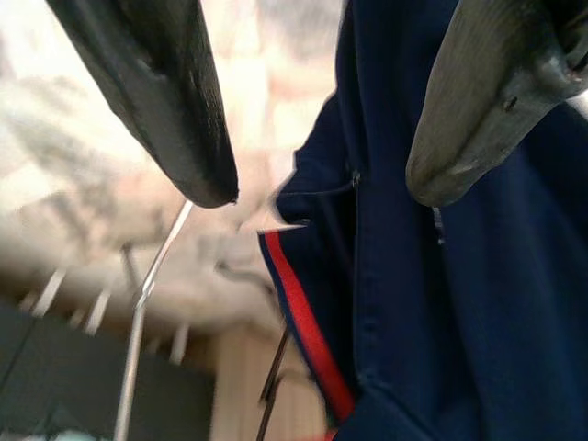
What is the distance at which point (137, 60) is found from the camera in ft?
0.210

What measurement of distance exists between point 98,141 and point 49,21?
0.922ft

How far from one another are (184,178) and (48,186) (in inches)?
47.46

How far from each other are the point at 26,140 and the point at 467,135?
115.4 centimetres

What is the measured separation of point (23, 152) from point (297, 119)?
28.95 inches

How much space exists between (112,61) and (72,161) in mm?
1102

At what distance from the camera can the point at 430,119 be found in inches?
3.11

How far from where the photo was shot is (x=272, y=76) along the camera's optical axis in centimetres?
84.3

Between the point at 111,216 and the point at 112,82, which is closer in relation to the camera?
the point at 112,82

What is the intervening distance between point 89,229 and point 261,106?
2.410 feet

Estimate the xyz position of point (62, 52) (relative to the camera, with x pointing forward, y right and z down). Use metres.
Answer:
(0.797, -0.507, -0.382)

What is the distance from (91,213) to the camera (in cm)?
114.6

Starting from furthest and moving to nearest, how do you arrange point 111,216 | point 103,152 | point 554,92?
1. point 111,216
2. point 103,152
3. point 554,92

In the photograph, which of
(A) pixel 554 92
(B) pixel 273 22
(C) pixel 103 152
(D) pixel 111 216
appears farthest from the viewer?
(D) pixel 111 216

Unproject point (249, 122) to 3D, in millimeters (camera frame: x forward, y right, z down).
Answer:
(925, -114, -263)

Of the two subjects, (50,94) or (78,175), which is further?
(78,175)

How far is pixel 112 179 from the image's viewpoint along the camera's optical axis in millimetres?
1045

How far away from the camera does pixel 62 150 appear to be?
3.173ft

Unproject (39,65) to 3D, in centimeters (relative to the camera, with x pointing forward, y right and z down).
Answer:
(81.4, -56.9, -36.1)

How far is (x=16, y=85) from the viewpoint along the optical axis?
2.767ft

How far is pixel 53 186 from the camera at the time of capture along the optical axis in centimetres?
105.7

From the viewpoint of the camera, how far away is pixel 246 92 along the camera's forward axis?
2.845 feet

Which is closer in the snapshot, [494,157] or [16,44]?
[494,157]
